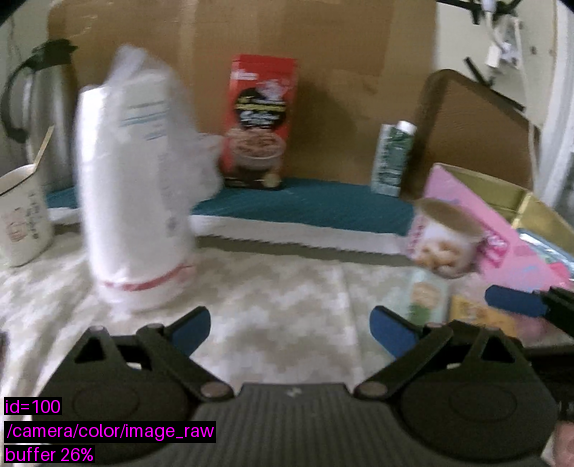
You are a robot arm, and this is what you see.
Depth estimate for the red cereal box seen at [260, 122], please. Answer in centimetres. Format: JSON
{"answer_cm": 32.4}

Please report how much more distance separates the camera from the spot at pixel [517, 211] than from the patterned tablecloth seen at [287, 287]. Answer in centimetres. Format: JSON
{"answer_cm": 22.5}

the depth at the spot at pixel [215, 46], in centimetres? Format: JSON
{"answer_cm": 34.2}

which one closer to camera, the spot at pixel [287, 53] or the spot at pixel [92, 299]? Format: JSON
{"answer": "spot at pixel [92, 299]"}

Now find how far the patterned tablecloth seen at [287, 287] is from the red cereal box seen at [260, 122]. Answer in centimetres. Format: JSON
{"answer_cm": 22.8}

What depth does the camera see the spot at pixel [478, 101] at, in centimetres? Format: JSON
{"answer_cm": 37.7}

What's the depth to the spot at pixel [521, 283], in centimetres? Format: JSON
{"answer_cm": 20.2}

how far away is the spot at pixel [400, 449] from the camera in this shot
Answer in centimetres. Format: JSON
{"answer_cm": 3.8}

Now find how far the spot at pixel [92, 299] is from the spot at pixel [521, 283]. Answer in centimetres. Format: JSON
{"answer_cm": 40.4}

